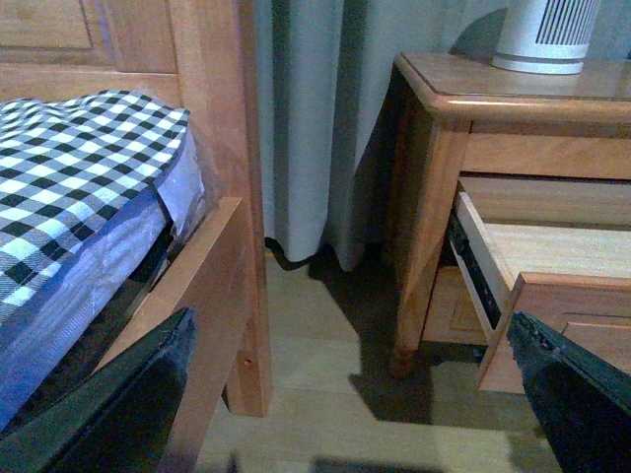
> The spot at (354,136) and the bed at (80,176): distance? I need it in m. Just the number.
0.605
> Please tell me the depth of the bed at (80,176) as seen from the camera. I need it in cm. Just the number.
24.9
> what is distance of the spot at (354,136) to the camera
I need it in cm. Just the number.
78.4
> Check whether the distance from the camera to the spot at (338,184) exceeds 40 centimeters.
yes
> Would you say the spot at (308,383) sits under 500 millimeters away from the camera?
no
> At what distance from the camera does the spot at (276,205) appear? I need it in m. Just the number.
0.928
